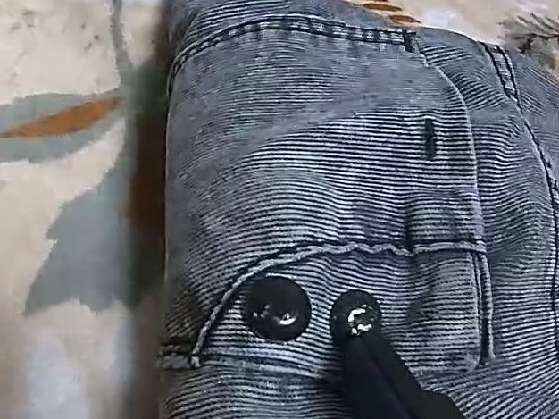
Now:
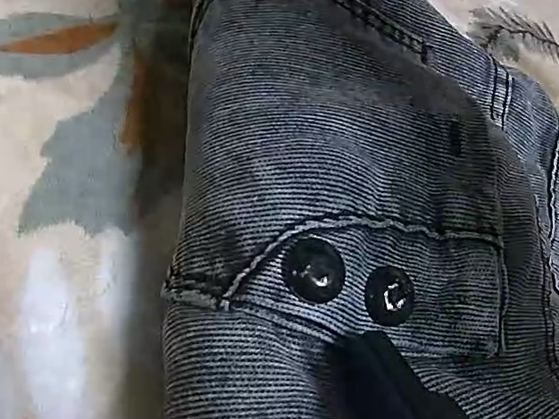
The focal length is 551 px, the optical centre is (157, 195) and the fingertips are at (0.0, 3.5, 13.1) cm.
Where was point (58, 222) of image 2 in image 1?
[63, 301]
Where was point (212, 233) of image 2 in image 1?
[179, 296]
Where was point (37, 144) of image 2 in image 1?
[42, 227]
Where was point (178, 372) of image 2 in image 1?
out of view
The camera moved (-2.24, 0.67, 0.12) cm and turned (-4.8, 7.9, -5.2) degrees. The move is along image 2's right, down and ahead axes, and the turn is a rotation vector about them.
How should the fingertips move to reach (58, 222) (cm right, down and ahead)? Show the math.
In image 1: (63, 301)
Lens distortion: small
With the camera's turn undone = (63, 301) rotated by (4.8, -7.9, 5.2) degrees = (-23, 244)
Shift in x = -23 - 58 = -81 px
Pixels from centre = -23 - 157 = -180 px
Depth = (focal length * move right - pixels from centre * move ahead) / shift = (551 * (-2.24) - (-180) * 0.12) / (-81) = (-1234.24 - (-21.6)) / (-81) = -1212.64 / (-81) = 15.0 cm
Right of the camera = (x - centre x) * depth / focal length = (58 - 157) * 15.0 / 551 = -2.7 cm
Down from the camera = (y - centre y) * depth / focal length = (222 - 195) * 15.0 / 551 = 0.7 cm
From the fingertips = (right, down, depth) - fingertips = (-2.7, 0.7, 15.0) - (0.0, 3.5, 13.1) = (-2.7, -2.8, 1.9) cm
Would the fingertips close on that exact spot? no
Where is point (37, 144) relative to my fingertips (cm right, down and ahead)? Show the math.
In image 1: (42, 227)
Lens distortion: small
With the camera's turn undone = (42, 227) rotated by (4.8, -7.9, 5.2) degrees = (-40, 167)
Shift in x = -40 - 37 = -77 px
Pixels from centre = -40 - 157 = -197 px
Depth = (focal length * move right - pixels from centre * move ahead) / shift = (551 * (-2.24) - (-197) * 0.12) / (-77) = (-1234.24 - (-23.64)) / (-77) = -1210.6 / (-77) = 15.7 cm
Right of the camera = (x - centre x) * depth / focal length = (37 - 157) * 15.7 / 551 = -3.4 cm
Down from the camera = (y - centre y) * depth / focal length = (144 - 195) * 15.7 / 551 = -1.5 cm
From the fingertips = (right, down, depth) - fingertips = (-3.4, -1.5, 15.7) - (0.0, 3.5, 13.1) = (-3.4, -5.0, 2.6) cm
Would the fingertips close on that exact spot? no
